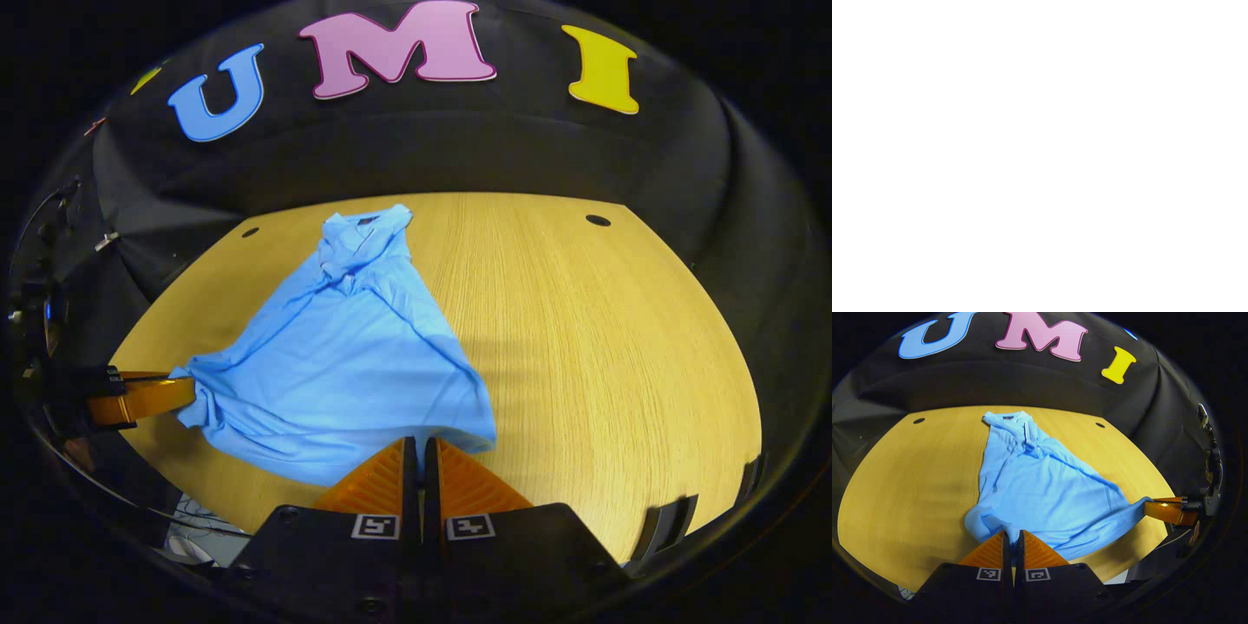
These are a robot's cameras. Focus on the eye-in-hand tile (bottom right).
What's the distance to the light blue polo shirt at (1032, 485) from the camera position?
Around 0.250 metres
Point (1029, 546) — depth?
Around 0.102 metres
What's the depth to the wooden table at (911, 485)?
Around 0.186 metres
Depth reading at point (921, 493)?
Around 0.183 metres
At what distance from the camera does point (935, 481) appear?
Around 0.212 metres
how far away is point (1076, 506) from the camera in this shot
Around 0.236 metres
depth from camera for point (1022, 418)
Around 0.457 metres
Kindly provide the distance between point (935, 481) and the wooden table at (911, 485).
Around 0.059 metres
